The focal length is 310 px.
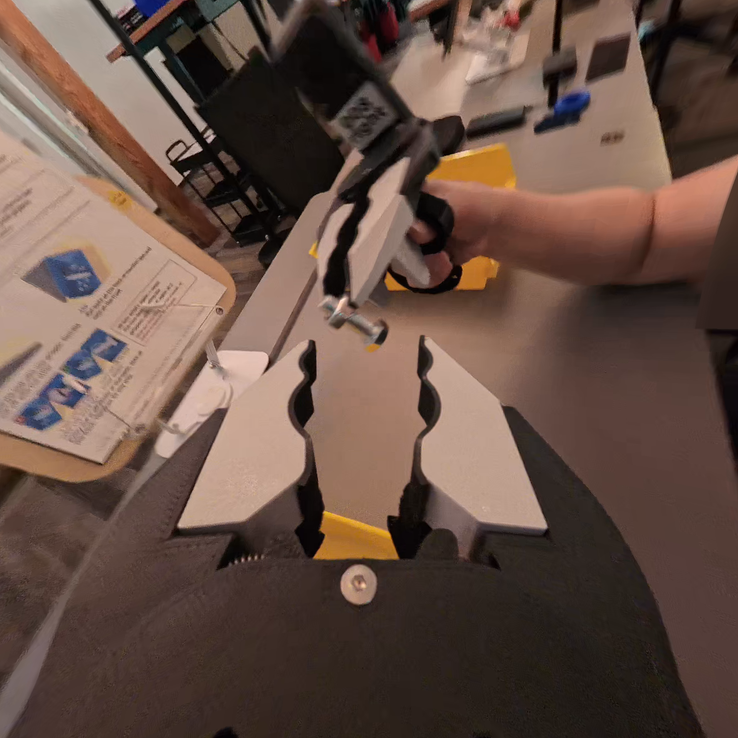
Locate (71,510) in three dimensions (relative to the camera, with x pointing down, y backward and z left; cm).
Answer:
(76.6, -167.4, 160.4)

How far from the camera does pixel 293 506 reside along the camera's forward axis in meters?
0.070

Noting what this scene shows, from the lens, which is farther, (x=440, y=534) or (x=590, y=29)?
(x=590, y=29)

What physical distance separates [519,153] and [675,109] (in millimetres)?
1618

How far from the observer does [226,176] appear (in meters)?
1.841

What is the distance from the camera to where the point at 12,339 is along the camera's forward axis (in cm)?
32.6

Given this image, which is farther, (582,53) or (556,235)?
(582,53)

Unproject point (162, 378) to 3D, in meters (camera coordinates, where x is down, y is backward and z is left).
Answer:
(0.013, -0.411, 0.273)

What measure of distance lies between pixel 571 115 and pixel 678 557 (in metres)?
0.819

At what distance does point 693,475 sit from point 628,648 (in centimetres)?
34.0

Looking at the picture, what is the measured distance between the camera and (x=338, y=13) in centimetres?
18.0

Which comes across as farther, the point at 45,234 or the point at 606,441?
the point at 45,234

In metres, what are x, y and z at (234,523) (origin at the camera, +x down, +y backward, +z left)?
(0.031, -0.063, 0.027)

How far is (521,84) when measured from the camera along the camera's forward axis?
834mm

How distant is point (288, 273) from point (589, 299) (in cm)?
58.8

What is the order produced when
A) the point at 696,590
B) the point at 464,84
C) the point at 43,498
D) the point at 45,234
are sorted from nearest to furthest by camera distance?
the point at 696,590 < the point at 45,234 < the point at 464,84 < the point at 43,498

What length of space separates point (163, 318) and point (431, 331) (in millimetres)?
380

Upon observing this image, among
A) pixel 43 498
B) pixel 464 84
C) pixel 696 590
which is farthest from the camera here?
pixel 43 498

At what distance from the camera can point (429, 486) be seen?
7.0cm

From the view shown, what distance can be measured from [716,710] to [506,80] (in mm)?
1252

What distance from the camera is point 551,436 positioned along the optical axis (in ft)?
1.090

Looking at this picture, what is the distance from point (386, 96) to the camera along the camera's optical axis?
0.207 metres

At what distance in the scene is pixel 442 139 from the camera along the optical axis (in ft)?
2.520
